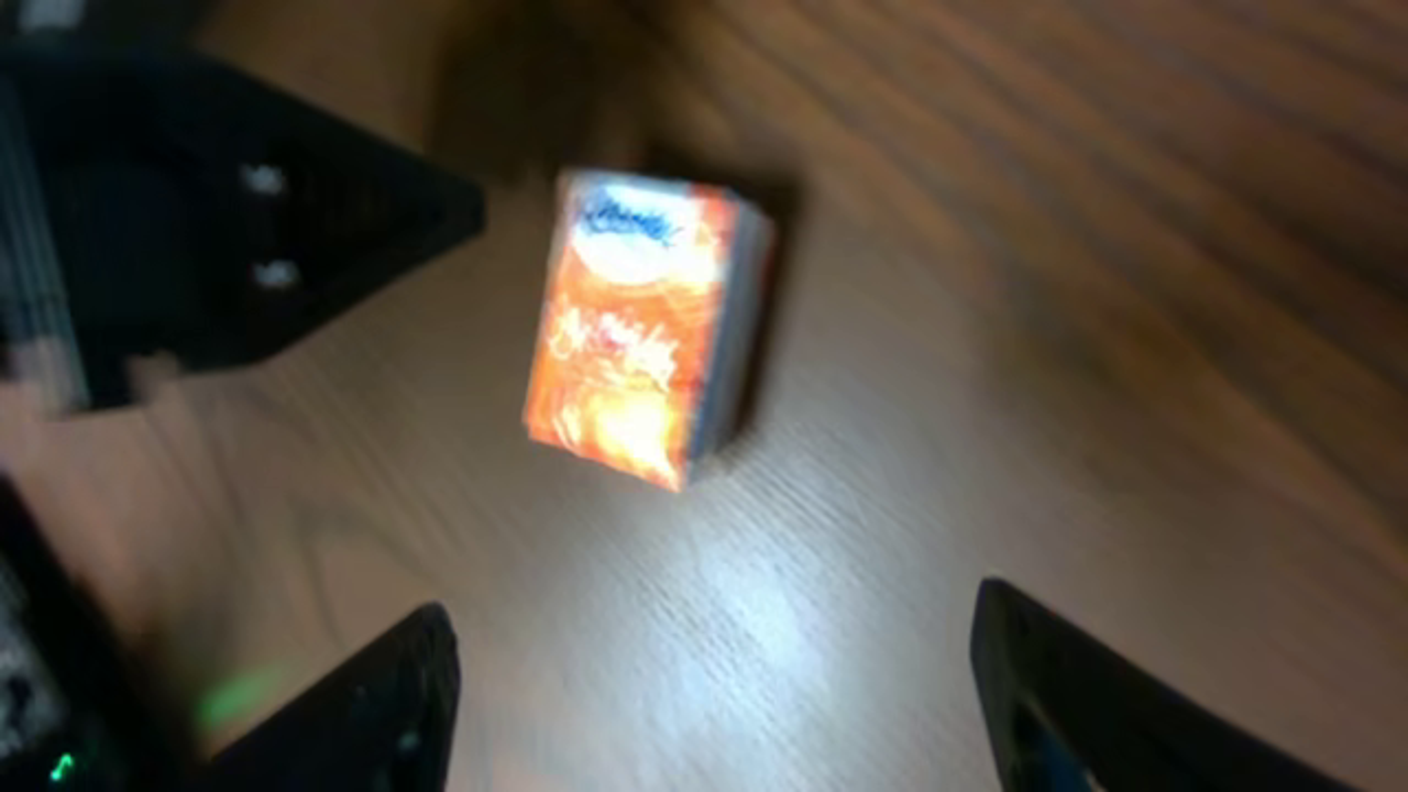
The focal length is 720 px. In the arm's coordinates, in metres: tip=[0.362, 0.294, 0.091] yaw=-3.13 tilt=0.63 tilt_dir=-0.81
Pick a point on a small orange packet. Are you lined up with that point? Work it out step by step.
Small orange packet: pixel (663, 243)
Where the gripper would land if lowered straight down: (872, 535)
Error right in the picture ≈ -0.041 m
Error up in the picture ≈ 0.072 m
Picture right, in the arm's axes = (cos(yaw), sin(yaw)) = (cos(-3.13), sin(-3.13)) = (-1.000, -0.012)
Picture up, in the arm's axes = (-sin(yaw), cos(yaw)) = (0.012, -1.000)
Move = error right × picture right + error up × picture up = -0.041 × (-1.000, -0.012) + 0.072 × (0.012, -1.000) = (0.042, -0.072) m
Goal = tip + move = (0.362, 0.294) + (0.042, -0.072) = (0.404, 0.222) m
Distance to move = √(0.042² + (-0.072)²) = 0.083 m
Lined up (within 0.02 m)? 0.083 ≥ 0.02, so no
